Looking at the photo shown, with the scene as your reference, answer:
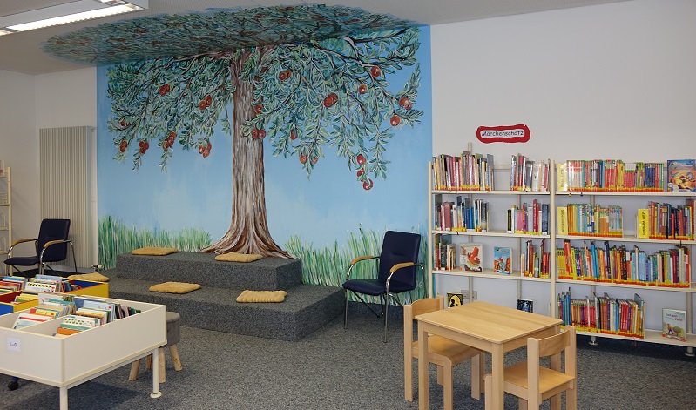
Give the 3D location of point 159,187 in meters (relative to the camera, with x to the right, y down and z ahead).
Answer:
(-2.60, -0.24, 6.95)

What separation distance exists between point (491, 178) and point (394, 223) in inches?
48.5

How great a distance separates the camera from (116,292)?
18.9ft

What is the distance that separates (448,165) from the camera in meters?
5.04

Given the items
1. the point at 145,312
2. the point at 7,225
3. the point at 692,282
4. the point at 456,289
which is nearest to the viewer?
the point at 145,312

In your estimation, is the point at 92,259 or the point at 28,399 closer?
the point at 28,399

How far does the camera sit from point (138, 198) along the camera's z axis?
7.10m

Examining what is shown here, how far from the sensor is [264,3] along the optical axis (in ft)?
15.3

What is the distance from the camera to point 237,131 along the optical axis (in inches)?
251

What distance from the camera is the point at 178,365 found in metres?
4.05

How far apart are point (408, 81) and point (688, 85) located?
8.43ft

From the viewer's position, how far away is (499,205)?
514 centimetres

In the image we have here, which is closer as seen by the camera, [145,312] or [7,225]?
[145,312]

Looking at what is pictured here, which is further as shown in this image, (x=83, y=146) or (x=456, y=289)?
(x=83, y=146)

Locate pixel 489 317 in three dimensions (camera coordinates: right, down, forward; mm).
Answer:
(923, 731, 3273)

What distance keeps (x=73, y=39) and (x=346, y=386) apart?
16.5 ft

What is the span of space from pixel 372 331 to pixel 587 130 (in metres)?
2.86

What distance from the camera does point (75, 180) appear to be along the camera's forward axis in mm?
7480

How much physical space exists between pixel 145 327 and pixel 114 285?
121 inches

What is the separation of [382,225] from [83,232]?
4632 millimetres

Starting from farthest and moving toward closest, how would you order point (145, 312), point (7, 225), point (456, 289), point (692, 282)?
point (7, 225) > point (456, 289) > point (692, 282) > point (145, 312)

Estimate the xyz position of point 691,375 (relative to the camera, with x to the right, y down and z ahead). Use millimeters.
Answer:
(2686, 1336, 3939)

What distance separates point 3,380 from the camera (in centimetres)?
387
